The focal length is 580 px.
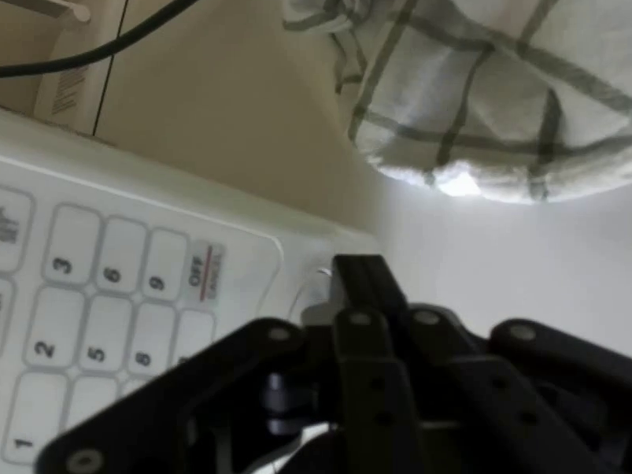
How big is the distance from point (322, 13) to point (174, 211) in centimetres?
14.1

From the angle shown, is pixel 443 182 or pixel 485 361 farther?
pixel 443 182

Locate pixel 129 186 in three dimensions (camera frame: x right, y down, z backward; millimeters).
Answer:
(-46, -13, -139)

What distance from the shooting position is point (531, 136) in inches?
7.45

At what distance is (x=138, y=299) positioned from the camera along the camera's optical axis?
0.456ft

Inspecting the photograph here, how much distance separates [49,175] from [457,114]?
147 mm

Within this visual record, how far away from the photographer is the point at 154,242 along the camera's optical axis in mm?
143

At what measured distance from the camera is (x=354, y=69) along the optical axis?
258mm

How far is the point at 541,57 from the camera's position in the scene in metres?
0.16

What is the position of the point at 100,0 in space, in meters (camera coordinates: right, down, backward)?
(-0.215, -0.236, -0.554)

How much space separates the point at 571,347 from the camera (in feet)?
0.40

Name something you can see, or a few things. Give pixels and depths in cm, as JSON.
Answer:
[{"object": "pale round-edged button", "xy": [311, 293], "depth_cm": 17.8}]

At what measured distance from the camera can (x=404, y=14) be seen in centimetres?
22.0

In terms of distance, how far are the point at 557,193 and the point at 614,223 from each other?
1.7cm

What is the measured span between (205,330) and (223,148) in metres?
0.20

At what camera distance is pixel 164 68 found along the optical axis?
433mm

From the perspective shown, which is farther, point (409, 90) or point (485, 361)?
point (409, 90)

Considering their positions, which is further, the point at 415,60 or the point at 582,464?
the point at 415,60
